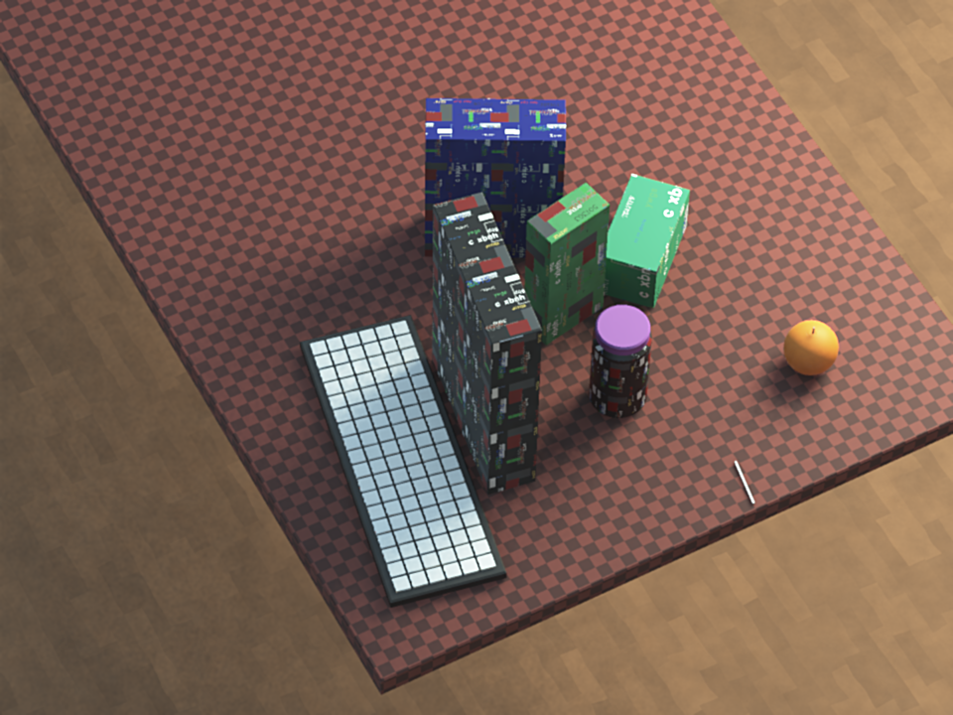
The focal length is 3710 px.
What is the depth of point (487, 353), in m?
3.855
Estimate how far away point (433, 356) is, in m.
4.147
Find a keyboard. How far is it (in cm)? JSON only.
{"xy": [402, 461], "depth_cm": 405.8}
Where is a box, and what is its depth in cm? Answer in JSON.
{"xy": [495, 160], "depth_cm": 409.6}
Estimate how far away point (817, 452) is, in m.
4.092
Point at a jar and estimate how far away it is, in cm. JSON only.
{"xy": [619, 361], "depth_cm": 402.1}
